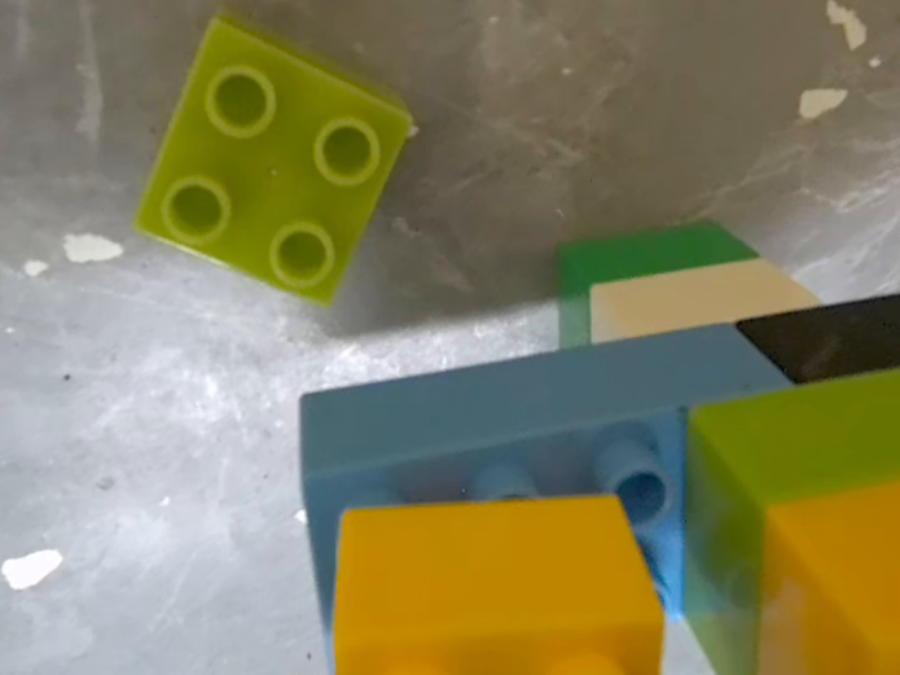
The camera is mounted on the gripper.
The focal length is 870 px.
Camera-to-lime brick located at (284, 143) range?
About 0.127 m

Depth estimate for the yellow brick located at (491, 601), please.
About 0.085 m

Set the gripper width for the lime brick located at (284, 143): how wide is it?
About 0.031 m

